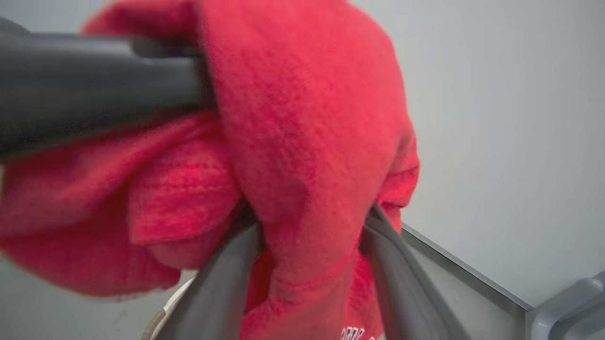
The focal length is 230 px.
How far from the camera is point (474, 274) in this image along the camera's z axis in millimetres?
605

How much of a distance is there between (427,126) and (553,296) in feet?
1.60

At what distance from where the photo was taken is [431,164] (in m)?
0.58

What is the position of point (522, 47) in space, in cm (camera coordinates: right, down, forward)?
(40.1, -22.0, 40.3)

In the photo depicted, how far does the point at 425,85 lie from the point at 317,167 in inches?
22.50

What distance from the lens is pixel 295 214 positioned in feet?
0.23

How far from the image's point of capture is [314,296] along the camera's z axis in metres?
0.08

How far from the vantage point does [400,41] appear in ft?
1.72

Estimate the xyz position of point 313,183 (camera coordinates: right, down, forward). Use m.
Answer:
(0.003, 0.004, 0.066)

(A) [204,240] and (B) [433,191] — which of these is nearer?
(A) [204,240]

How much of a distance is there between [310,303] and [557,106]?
22.99 inches

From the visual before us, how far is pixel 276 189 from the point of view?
0.07 m

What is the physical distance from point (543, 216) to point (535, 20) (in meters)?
0.39

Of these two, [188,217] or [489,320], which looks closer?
[188,217]

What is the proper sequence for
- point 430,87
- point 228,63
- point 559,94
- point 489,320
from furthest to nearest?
point 489,320 → point 430,87 → point 559,94 → point 228,63

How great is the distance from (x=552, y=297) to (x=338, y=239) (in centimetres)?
76.5

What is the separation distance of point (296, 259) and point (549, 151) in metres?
0.60

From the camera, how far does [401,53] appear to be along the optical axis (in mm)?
532

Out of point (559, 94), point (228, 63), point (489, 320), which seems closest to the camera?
point (228, 63)

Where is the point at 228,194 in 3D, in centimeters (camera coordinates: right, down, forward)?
(-2.3, 0.8, 7.3)

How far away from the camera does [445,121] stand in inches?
20.75

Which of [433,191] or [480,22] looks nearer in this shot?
[480,22]

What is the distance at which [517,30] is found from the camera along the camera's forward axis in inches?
15.69
